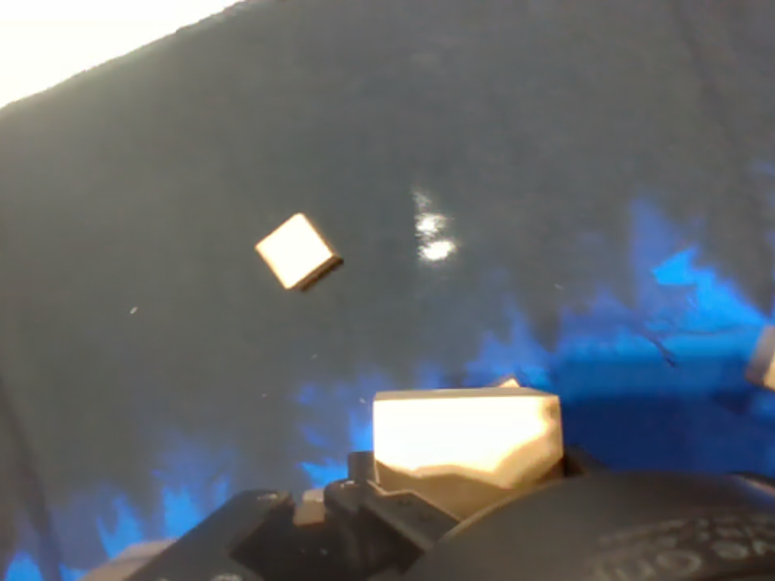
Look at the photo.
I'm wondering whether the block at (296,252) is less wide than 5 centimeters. Yes
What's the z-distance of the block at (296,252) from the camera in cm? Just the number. 39.2
